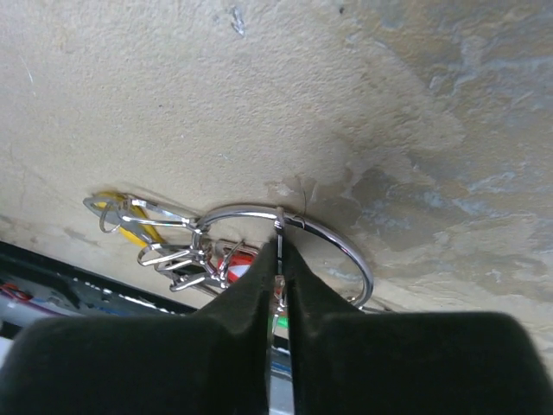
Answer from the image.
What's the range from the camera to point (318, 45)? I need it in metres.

0.072 m

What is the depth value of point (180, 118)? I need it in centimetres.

10.1 cm

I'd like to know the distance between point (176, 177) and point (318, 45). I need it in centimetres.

7.6 cm

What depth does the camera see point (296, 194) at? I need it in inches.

4.6 in

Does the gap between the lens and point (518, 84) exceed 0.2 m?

No

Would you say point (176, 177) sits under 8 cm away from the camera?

No

